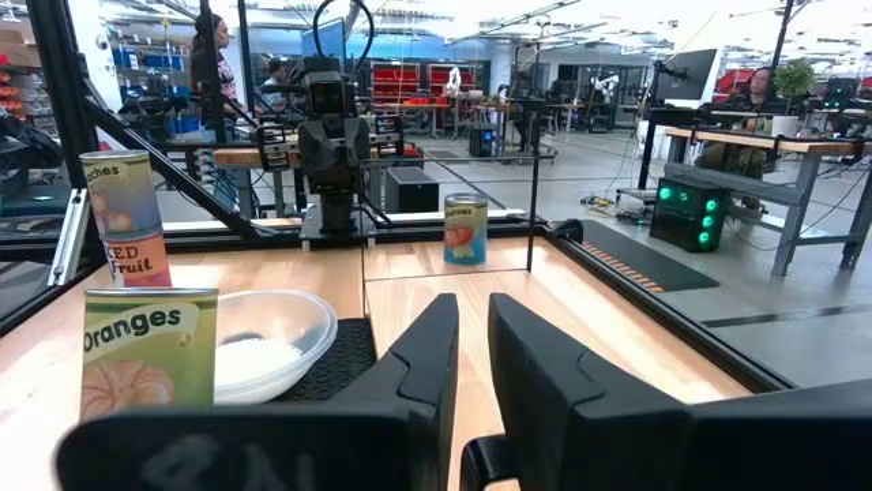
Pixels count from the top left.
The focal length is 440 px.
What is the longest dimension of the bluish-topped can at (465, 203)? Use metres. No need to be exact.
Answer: Somewhere around 0.11 metres.
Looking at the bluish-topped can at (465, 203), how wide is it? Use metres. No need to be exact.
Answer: About 0.06 metres across.
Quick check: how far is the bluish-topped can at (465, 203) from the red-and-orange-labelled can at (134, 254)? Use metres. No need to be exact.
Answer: Roughly 0.44 metres in a straight line.
